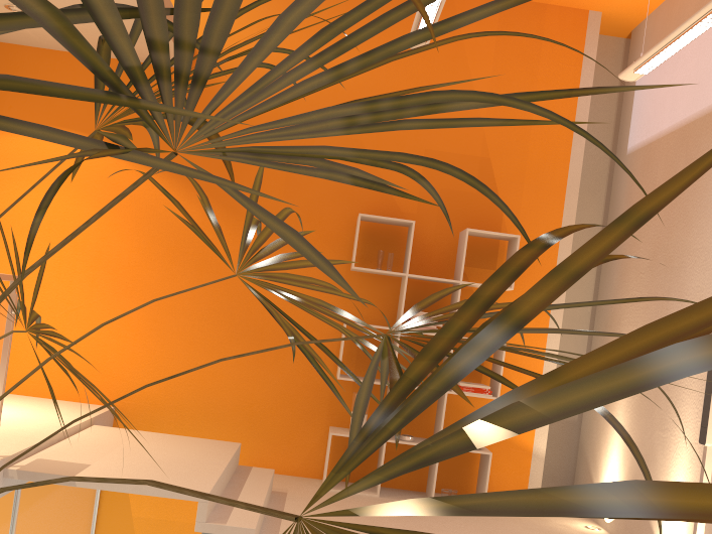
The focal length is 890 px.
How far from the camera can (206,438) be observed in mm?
6714

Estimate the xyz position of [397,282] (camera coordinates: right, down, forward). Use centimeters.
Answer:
(32, 12, 682)

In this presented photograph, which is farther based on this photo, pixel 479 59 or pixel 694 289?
pixel 479 59

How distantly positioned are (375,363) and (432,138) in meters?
5.34

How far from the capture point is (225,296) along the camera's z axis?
267 inches

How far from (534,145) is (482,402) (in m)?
2.02

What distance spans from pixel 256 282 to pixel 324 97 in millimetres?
4758

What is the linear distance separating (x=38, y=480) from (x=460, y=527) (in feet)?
8.76

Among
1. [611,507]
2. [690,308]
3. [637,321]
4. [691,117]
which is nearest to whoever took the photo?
[611,507]

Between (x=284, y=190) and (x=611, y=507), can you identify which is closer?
(x=611, y=507)

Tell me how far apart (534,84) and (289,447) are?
3.36 m

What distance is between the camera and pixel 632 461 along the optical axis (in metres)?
5.88

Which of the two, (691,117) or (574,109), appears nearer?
(691,117)

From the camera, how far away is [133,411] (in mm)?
6706

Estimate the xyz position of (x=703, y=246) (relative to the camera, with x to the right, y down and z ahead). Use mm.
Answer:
(2054, -121, 5252)

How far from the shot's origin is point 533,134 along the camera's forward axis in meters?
6.91

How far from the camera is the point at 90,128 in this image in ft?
22.3

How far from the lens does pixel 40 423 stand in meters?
5.54

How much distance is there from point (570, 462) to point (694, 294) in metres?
2.50

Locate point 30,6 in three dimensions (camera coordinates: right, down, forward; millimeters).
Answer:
(-304, -243, 850)

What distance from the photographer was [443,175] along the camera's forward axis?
6870 millimetres

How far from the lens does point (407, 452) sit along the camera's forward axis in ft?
2.45

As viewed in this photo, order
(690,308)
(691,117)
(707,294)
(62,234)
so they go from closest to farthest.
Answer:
(690,308) < (707,294) < (691,117) < (62,234)
